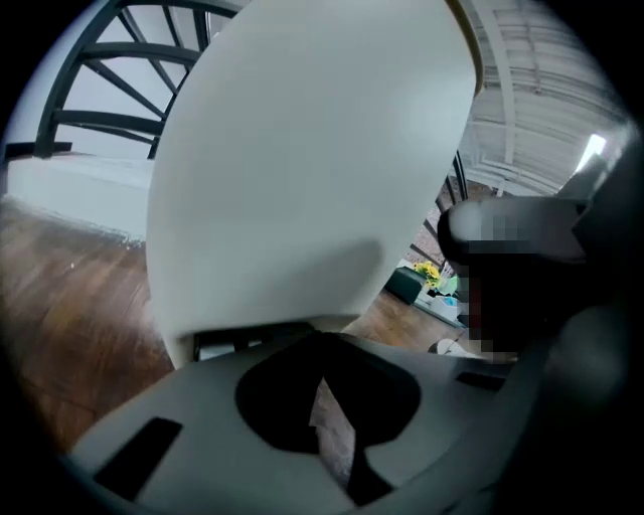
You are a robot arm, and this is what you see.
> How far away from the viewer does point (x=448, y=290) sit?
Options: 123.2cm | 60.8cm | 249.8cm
123.2cm
